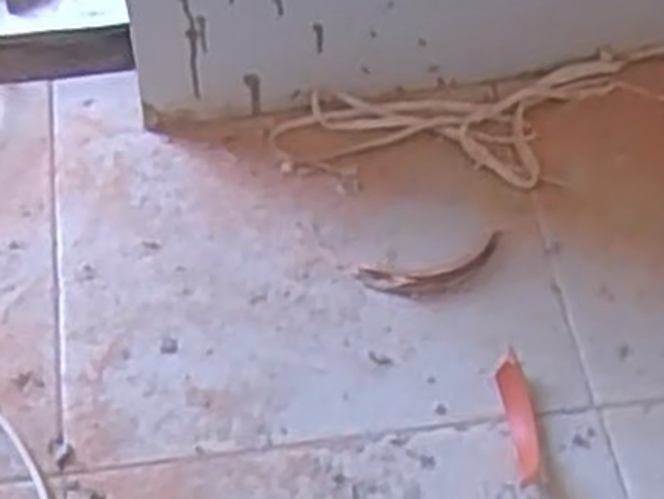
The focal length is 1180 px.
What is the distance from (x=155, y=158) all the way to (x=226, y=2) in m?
0.125

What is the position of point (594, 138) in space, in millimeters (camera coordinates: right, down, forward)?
(177, -75, 812)

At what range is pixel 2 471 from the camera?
658 mm

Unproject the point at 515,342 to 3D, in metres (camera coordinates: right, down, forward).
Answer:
(0.107, 0.054, 0.701)

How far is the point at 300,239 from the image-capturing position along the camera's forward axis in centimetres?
75.7

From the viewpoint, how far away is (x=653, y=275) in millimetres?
745

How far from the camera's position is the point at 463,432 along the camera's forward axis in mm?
677

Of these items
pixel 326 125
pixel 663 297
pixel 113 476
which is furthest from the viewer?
pixel 326 125

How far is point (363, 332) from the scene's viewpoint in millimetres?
713

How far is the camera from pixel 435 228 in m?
0.751

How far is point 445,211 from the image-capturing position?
76.0cm

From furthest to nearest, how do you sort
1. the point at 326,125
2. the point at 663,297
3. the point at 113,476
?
the point at 326,125 → the point at 663,297 → the point at 113,476

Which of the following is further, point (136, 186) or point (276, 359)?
point (136, 186)

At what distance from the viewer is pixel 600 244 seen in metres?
0.758

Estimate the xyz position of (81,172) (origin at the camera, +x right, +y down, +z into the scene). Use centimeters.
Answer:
(-17.0, -5.2, 79.3)

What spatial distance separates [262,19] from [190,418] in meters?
0.257

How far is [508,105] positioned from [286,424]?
0.931 feet

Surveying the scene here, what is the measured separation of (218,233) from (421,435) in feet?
0.617

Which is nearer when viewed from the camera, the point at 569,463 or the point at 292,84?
the point at 569,463

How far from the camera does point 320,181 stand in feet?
2.570

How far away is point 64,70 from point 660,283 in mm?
435

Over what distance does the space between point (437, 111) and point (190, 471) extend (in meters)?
0.310

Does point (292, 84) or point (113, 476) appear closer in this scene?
point (113, 476)
